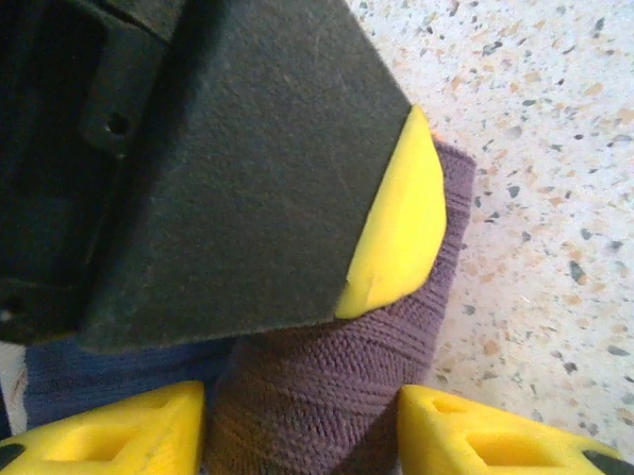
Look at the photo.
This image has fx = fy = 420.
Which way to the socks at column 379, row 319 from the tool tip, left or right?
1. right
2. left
1
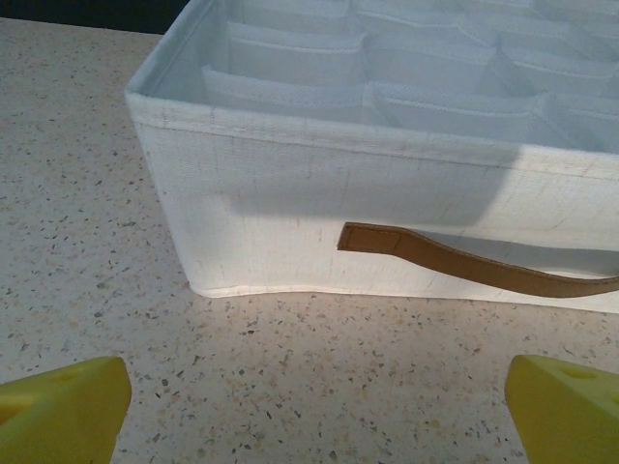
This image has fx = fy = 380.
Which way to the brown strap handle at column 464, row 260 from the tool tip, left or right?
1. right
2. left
1
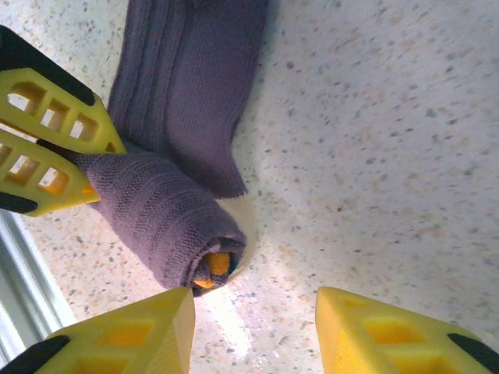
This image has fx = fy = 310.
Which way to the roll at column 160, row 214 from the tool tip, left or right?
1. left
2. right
1
